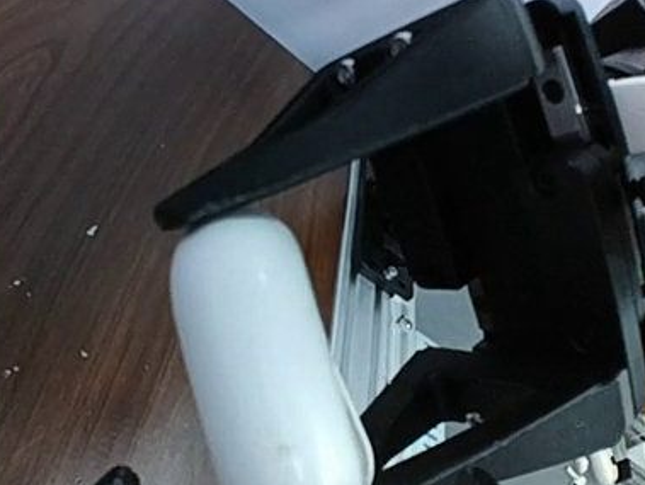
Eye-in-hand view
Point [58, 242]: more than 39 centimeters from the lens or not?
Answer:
No
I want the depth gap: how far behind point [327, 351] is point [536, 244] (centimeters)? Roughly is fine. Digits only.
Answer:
4
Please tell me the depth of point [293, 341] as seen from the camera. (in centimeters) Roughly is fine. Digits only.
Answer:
9
